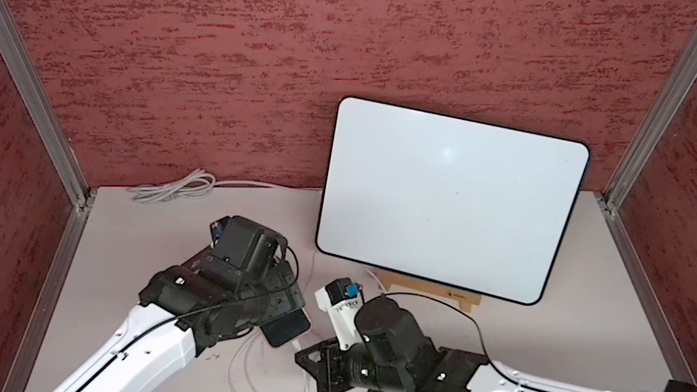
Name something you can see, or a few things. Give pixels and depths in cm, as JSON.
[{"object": "wooden board stand", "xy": [466, 301], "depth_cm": 102.2}, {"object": "white board black frame", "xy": [462, 203], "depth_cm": 91.8}, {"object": "white power strip cord", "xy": [198, 179], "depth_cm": 121.2}]
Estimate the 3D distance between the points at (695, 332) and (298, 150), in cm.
82.6
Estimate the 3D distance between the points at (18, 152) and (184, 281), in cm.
66.8
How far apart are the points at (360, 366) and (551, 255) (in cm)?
44.1
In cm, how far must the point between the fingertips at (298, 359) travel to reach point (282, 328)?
5.0
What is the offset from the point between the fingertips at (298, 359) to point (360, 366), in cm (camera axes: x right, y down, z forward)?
8.3, -1.2, -10.6
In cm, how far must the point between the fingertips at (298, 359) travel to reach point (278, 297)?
14.3
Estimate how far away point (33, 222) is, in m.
1.086
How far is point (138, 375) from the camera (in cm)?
48.3
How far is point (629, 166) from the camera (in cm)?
118.6
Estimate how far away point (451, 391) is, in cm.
60.4
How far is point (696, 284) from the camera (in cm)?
100.4
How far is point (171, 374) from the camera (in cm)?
52.8
